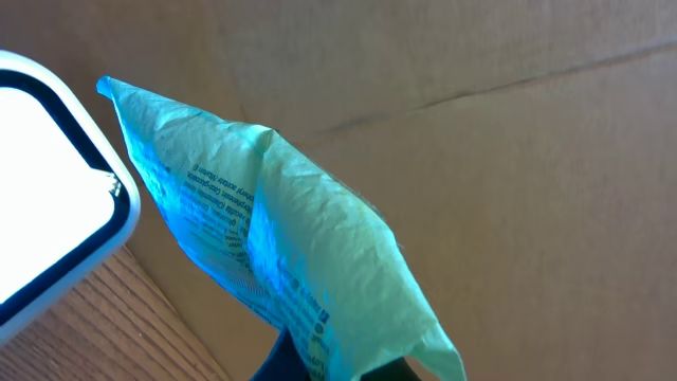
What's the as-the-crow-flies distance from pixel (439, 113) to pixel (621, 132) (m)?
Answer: 0.103 meters
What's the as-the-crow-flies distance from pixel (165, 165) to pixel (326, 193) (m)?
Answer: 0.043 meters
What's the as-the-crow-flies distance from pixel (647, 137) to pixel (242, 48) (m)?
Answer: 0.232 meters
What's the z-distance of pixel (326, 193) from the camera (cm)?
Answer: 7.5 centimeters
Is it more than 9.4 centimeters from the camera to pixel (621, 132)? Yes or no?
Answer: Yes
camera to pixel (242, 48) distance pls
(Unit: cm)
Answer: 18.4 centimeters
